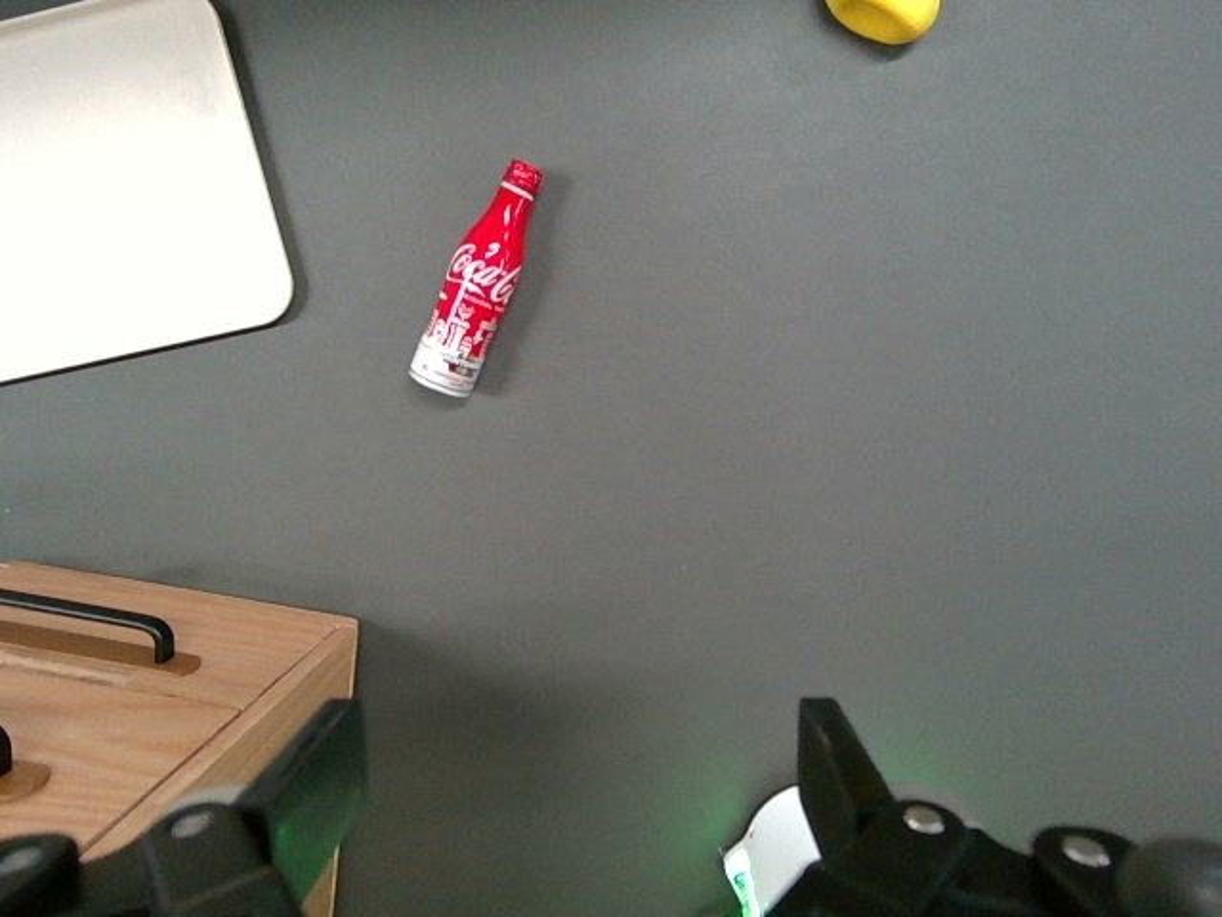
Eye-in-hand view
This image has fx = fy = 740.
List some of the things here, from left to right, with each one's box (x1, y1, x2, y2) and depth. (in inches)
1. wooden box: [0, 564, 357, 860]; 18.0 in
2. white tray: [0, 0, 292, 382]; 24.0 in
3. red Coca-Cola bottle: [409, 160, 542, 397]; 21.9 in

